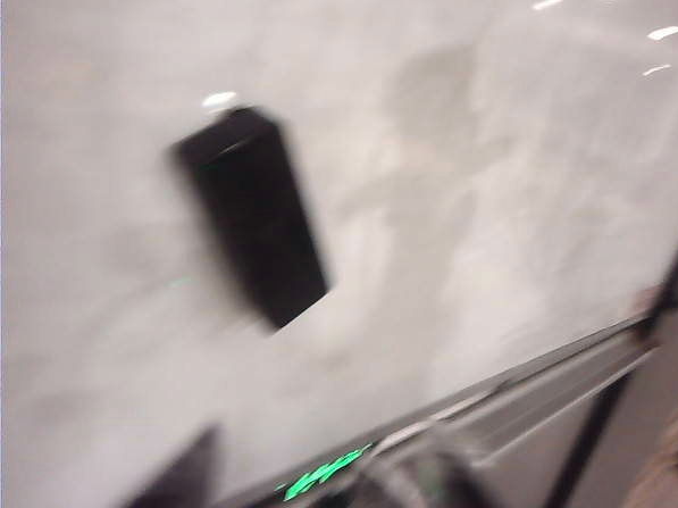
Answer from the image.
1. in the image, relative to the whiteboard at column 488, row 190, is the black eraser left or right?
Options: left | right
left
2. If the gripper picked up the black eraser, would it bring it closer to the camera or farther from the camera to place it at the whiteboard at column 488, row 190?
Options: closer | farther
farther
